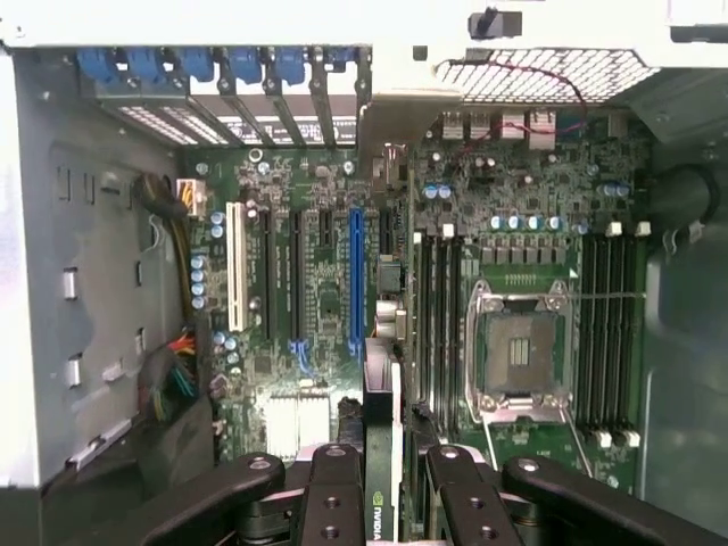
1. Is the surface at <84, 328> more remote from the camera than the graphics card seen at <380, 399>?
yes
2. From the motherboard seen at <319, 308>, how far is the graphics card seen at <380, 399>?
approx. 0.190 metres
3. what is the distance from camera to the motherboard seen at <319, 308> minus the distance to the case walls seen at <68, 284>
approx. 0.125 metres
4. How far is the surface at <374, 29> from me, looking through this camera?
approx. 0.156 metres
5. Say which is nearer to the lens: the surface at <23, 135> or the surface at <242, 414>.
the surface at <23, 135>
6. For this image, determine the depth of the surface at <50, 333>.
approx. 0.179 metres
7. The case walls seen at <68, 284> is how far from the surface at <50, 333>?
approx. 0.022 metres
